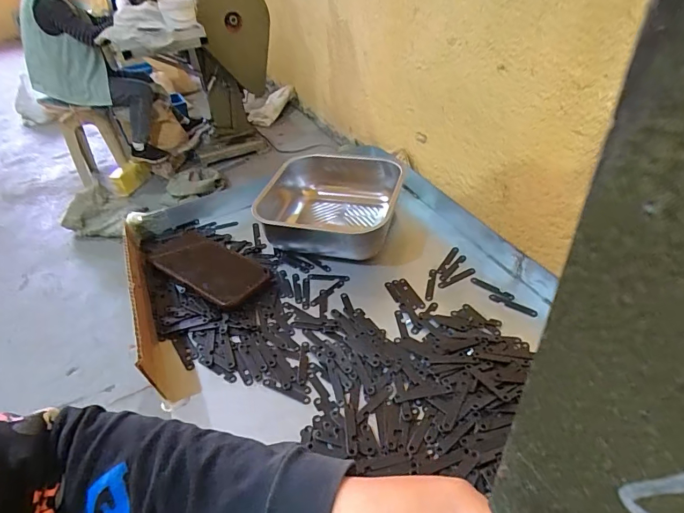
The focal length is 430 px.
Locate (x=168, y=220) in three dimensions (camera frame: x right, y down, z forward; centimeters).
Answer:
(-24.8, -5.1, 61.2)

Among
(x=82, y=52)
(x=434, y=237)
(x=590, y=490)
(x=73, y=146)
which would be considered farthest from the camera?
(x=73, y=146)

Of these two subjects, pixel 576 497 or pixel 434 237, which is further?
pixel 434 237

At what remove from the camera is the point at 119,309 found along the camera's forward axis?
1.747 m

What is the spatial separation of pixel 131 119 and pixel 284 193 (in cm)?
207.8

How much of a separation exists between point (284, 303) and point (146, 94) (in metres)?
2.259

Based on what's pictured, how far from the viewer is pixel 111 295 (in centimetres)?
180.0

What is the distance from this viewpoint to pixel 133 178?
2.471m

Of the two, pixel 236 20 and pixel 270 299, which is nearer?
pixel 270 299

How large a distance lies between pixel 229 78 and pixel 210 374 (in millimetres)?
2383

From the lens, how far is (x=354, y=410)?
1.247 ft

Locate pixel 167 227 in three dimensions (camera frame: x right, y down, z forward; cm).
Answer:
(-25.0, -4.1, 61.2)

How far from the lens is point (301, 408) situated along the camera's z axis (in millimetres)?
390

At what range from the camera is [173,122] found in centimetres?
247.7

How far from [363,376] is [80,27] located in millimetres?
2274

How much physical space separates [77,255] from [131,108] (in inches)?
32.41

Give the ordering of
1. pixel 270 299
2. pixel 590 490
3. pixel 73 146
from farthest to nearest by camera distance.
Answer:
pixel 73 146
pixel 270 299
pixel 590 490

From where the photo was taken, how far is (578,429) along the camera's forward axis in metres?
0.068

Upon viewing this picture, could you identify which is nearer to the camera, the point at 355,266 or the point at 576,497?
the point at 576,497

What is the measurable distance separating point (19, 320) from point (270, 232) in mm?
1754

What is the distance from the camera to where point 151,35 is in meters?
1.792

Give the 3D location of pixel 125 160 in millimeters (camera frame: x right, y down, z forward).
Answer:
(-1227, -543, 2432)

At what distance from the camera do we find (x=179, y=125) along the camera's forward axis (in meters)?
2.531
